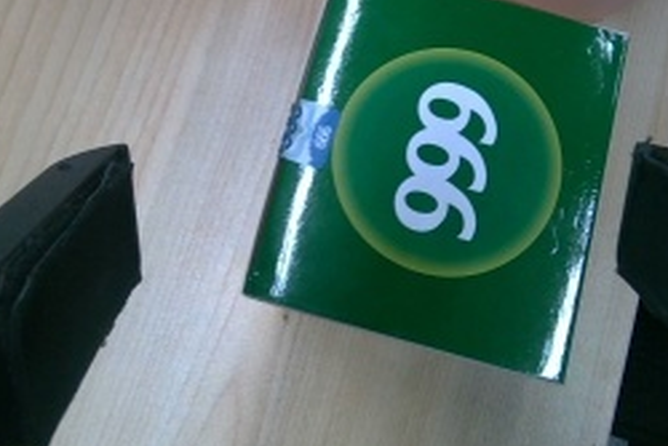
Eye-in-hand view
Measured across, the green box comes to 7cm.
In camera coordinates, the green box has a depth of 13cm.
